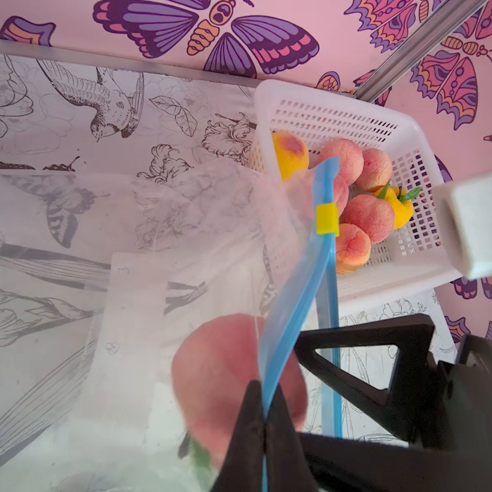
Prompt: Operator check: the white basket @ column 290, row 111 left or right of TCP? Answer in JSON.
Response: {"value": "right"}

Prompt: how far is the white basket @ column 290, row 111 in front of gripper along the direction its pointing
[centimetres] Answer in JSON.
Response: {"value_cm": 30.6}

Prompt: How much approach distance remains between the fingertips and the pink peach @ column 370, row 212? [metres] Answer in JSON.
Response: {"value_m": 0.319}

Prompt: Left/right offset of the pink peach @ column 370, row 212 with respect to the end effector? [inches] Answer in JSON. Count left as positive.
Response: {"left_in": -6.1}

